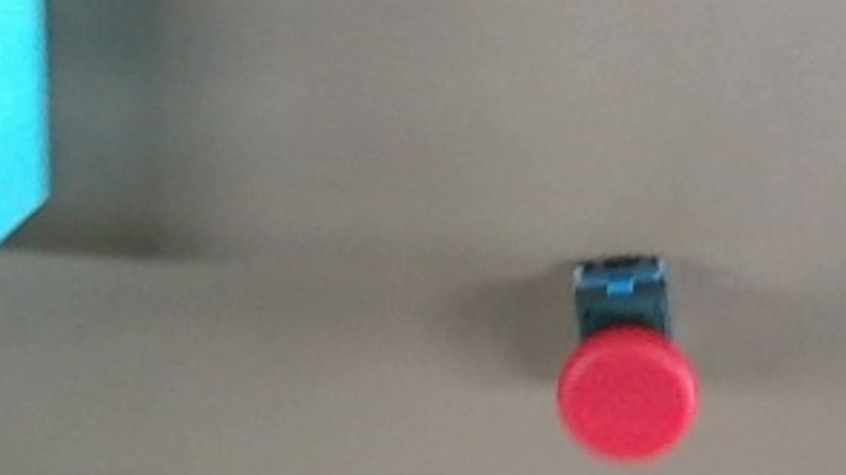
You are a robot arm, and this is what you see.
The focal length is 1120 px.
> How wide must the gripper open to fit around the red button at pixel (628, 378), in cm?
The red button at pixel (628, 378) is approximately 3.8 centimetres in width.
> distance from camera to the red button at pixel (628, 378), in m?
From the viewpoint of this photo, the red button at pixel (628, 378) is 0.304 metres away.
